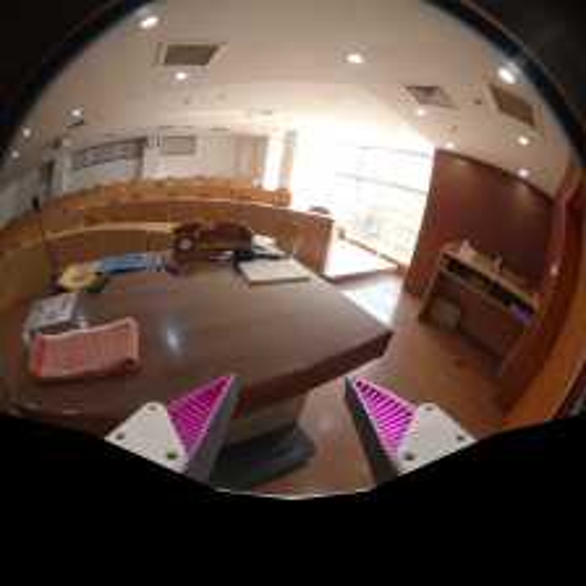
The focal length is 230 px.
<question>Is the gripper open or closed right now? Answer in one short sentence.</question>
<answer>The gripper is open.</answer>
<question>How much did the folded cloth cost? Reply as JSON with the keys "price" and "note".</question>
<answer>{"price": null, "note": "The photo doesn't show what the cloth cost."}</answer>
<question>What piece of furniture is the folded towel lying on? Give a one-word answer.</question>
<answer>Table</answer>
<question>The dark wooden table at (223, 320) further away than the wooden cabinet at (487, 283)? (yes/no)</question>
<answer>No.</answer>
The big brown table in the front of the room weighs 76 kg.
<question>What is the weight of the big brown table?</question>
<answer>It weighs 76 kg.</answer>
